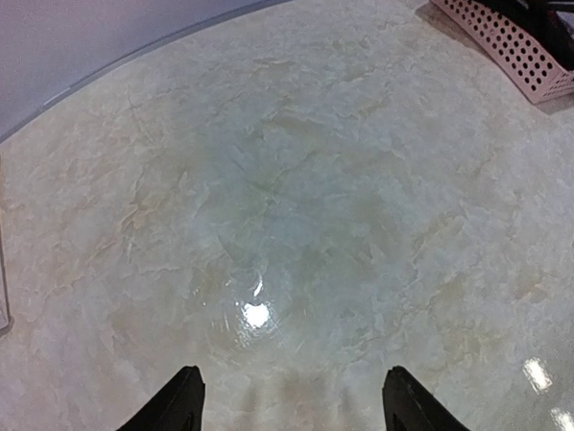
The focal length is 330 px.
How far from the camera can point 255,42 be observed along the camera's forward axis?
37.5cm

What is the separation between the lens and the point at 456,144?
320 mm

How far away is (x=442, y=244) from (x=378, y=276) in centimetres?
7.1

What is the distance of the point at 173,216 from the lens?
10.87 inches

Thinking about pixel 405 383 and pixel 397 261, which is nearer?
pixel 405 383

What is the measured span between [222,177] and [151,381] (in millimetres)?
187

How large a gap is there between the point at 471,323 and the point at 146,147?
350 millimetres

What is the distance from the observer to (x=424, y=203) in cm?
28.9

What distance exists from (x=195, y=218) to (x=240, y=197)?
4.4 cm

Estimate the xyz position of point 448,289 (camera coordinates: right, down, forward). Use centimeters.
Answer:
(14.1, 6.4, 25.6)

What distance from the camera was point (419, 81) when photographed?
0.358 metres

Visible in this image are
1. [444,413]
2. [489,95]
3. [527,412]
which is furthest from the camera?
[489,95]

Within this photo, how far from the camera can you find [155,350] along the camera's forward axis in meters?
0.230

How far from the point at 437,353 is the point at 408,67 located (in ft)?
1.089

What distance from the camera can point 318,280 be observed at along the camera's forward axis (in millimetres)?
258

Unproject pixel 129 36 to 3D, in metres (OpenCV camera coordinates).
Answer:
(-0.213, -0.239, 0.359)

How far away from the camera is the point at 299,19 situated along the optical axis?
15.73 inches

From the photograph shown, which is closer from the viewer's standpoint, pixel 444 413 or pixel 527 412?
pixel 444 413

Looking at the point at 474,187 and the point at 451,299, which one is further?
the point at 474,187

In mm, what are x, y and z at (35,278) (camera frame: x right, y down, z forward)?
(-240, 60, 245)

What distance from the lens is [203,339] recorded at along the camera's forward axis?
236 millimetres

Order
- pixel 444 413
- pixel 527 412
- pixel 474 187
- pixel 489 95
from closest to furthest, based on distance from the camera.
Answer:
pixel 444 413 < pixel 527 412 < pixel 474 187 < pixel 489 95

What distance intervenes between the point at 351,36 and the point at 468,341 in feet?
1.262
